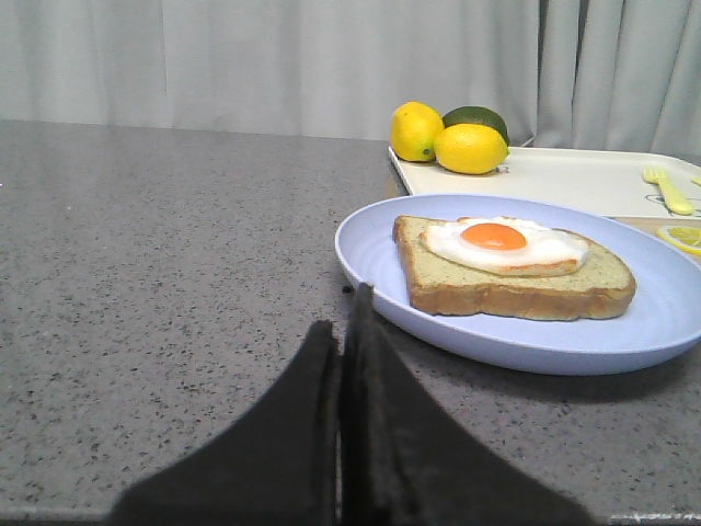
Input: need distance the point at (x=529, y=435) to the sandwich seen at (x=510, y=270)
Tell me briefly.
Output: Somewhere around 11 cm.
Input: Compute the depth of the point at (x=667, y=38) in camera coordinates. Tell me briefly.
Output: The camera is 74 cm from the point at (x=667, y=38).
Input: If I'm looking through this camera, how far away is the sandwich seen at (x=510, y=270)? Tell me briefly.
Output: That's 31 cm.
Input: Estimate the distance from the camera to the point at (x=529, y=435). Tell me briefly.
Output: Depth: 23 cm.
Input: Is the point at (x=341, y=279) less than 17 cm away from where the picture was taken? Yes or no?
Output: no
